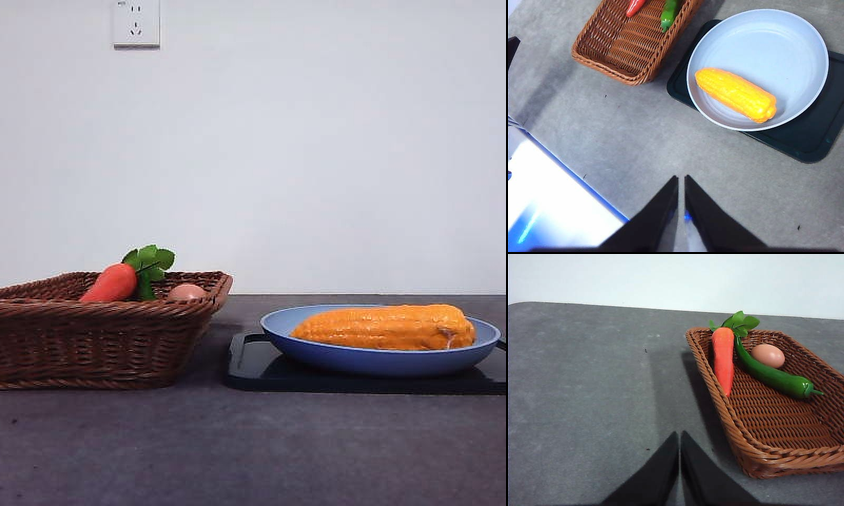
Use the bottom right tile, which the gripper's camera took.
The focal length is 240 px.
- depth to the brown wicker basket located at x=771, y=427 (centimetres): 30.7
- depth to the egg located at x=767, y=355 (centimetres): 41.8
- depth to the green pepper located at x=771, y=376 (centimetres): 37.4
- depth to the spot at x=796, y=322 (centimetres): 75.2
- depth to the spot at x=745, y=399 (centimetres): 35.3
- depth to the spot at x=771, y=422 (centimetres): 31.5
